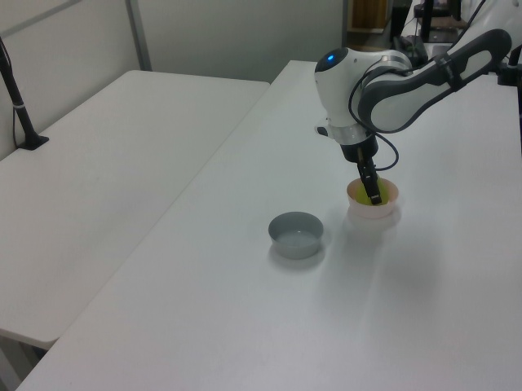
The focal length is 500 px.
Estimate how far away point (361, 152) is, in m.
1.016
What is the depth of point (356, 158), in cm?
102.8
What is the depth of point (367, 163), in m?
1.033
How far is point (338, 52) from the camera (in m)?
0.917
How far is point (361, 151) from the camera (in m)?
1.014
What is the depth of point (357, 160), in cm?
103.0
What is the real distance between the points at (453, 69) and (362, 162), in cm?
28.8
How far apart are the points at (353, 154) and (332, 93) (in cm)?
15.5
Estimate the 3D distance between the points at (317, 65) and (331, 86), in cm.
5.0
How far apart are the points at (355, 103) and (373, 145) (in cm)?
11.8
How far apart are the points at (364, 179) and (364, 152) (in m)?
0.055
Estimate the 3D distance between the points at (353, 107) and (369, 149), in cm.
11.1
